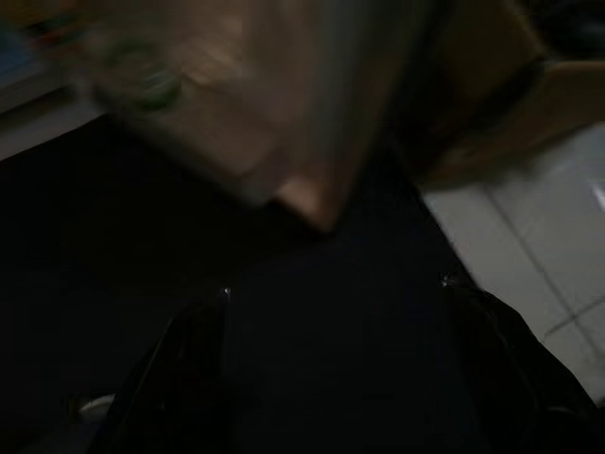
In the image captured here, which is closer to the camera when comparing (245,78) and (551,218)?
(245,78)

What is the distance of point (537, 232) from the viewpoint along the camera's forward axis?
652 millimetres

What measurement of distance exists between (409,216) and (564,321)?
0.294m

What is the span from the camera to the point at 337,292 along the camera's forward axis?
599 mm

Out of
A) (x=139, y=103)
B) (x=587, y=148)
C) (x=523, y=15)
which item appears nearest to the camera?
(x=139, y=103)

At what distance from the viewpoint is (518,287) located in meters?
0.622

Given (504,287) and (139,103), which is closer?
(139,103)

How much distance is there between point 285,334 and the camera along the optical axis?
58.2cm

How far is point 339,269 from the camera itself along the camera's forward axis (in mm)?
609

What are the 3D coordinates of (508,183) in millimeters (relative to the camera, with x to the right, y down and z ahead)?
(364, -66, 680)

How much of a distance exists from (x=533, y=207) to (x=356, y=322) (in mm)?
375

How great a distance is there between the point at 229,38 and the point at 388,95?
129 mm

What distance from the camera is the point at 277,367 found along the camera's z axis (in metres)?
0.570

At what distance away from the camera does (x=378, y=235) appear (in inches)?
24.76

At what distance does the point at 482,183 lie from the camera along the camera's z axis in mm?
676

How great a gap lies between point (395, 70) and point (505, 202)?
0.540 meters

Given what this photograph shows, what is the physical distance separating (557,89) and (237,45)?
1.169 feet

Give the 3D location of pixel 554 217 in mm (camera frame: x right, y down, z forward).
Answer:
(435, -7, 662)

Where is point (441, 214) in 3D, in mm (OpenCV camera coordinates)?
(236, -12, 653)

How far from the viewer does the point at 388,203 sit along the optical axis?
0.646 metres

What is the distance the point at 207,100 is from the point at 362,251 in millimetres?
377

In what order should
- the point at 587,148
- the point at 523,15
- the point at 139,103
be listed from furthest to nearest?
the point at 587,148 → the point at 523,15 → the point at 139,103

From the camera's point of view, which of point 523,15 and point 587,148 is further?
point 587,148
